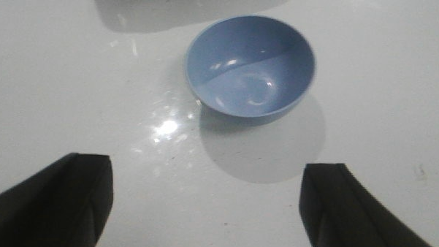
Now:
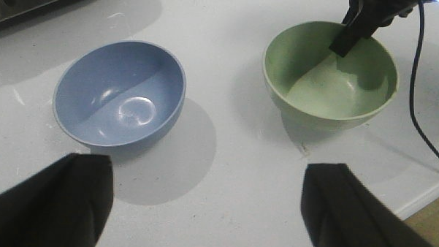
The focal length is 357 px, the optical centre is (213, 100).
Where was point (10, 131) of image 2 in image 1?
[134, 74]
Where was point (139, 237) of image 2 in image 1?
[234, 209]
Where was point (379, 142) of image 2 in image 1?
out of view
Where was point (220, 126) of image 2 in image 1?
[334, 126]
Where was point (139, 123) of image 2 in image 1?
[252, 99]
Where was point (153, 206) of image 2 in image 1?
[251, 183]
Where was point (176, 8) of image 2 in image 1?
out of view
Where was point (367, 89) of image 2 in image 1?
out of view
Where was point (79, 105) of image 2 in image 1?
[203, 67]
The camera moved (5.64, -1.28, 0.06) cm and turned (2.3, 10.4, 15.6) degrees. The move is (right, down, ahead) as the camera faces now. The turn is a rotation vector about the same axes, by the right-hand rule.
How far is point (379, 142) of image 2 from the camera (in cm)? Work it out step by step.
Match in image 1: out of view, so can't triangulate
Depth by eye ~ 37.7 cm
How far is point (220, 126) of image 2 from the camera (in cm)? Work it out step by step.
Match in image 1: (334, 126)
Lens distortion: small
Corrected for the turn = (334, 126) rotated by (-2.3, -10.4, -15.6) degrees = (270, 115)
Shift in x = 270 - 220 = 50 px
Pixels from centre = 270 - 213 = 57 px
Depth = (focal length * move right - pixels from centre * move ahead) / shift = (357 * 5.64 - 57 * 0.06) / 50 = (2013.48 - 3.42) / 50 = 2010.06 / 50 = 40.2 cm
